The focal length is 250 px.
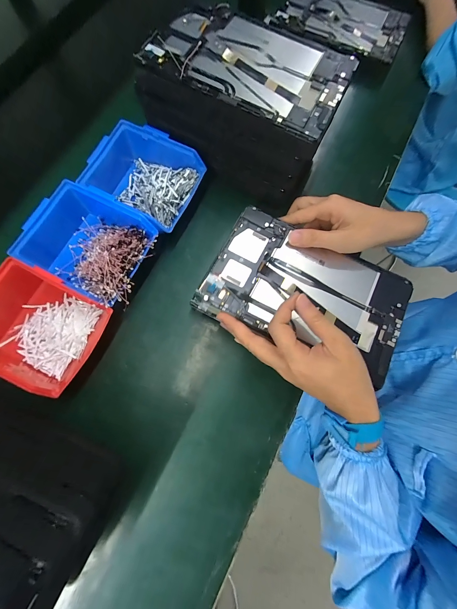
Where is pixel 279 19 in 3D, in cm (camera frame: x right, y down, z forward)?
(9.7, -54.4, 48.2)

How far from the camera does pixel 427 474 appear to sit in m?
0.24

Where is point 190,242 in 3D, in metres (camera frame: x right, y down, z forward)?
(-0.059, -0.095, 0.391)

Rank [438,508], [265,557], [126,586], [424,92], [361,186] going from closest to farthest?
[438,508] → [126,586] → [361,186] → [424,92] → [265,557]

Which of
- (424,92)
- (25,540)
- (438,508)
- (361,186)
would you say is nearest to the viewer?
(25,540)

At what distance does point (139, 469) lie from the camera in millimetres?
311

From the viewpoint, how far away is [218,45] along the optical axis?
0.31 m

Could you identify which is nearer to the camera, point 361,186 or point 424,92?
point 361,186

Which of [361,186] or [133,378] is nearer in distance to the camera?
[133,378]

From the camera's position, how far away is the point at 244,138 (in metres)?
0.32

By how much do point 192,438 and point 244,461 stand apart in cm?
7.1

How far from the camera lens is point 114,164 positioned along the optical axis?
40.0cm

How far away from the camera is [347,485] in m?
0.25

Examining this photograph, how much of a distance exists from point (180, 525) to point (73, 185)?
439 mm

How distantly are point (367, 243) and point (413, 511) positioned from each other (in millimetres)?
282

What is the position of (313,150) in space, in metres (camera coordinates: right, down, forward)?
(0.099, -0.180, 0.294)

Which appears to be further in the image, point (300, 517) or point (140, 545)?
point (300, 517)

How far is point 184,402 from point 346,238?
0.971 feet

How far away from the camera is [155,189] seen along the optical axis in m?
0.38

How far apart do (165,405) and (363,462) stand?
9.19 inches

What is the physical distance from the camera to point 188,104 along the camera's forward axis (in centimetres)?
31.5

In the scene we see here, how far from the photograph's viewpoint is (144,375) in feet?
1.11

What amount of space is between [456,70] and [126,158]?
0.61 metres
